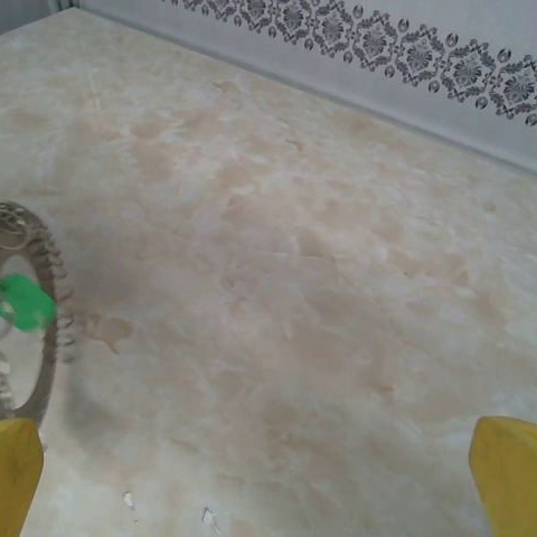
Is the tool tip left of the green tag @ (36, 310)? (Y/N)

N

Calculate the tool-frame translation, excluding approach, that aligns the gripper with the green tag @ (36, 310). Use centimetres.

Move the gripper 10.7 cm to the left and 3.7 cm down.

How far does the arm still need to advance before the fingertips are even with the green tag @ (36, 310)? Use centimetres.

11.6 cm along the approach axis.

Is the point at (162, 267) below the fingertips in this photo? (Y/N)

N.

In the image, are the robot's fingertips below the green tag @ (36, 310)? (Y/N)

Y.

